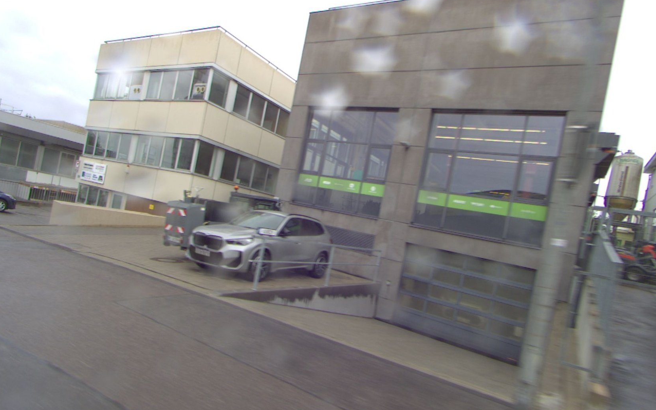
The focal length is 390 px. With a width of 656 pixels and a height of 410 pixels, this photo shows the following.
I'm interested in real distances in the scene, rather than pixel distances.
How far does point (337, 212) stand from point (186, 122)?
9.42 meters

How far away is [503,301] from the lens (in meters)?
10.7

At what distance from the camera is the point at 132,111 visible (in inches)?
822

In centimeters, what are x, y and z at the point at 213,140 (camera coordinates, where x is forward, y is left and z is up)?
(1861, 543, 291)

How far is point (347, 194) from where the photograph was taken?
13702mm

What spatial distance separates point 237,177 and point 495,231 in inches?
528

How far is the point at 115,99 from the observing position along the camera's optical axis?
868 inches

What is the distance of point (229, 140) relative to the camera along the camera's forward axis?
19.4 m

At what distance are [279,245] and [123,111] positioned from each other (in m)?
16.8

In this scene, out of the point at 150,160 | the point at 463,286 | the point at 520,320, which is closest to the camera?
the point at 520,320

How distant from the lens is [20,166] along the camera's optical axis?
3090cm

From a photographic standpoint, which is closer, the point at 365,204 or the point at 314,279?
the point at 314,279

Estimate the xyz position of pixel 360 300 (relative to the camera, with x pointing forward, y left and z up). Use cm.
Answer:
(1124, -95, -267)

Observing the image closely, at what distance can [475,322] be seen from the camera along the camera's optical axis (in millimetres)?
11092

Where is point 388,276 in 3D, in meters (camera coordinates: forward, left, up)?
(12.33, -1.92, -2.18)

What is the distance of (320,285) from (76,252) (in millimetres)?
5820

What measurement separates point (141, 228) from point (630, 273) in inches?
656

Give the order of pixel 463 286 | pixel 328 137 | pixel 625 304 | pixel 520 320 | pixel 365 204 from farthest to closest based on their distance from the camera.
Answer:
1. pixel 328 137
2. pixel 365 204
3. pixel 463 286
4. pixel 520 320
5. pixel 625 304

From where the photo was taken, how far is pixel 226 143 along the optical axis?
19288 millimetres

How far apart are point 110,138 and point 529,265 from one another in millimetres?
23890

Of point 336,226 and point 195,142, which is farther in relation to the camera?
point 195,142

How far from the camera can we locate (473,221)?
11.5 meters

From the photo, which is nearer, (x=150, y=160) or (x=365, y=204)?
(x=365, y=204)
